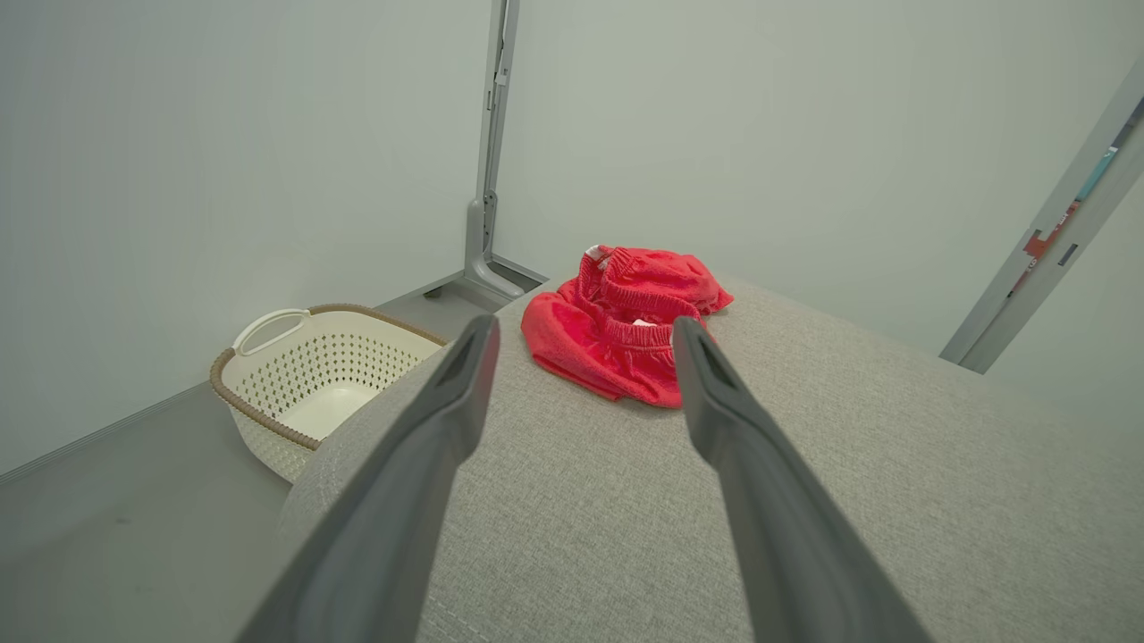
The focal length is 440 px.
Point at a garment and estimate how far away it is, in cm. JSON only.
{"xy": [616, 330], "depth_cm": 31.0}
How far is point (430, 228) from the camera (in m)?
0.879
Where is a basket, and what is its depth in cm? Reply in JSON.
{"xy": [314, 376], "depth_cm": 69.4}
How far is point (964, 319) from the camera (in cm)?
69.4
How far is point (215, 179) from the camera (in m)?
0.517
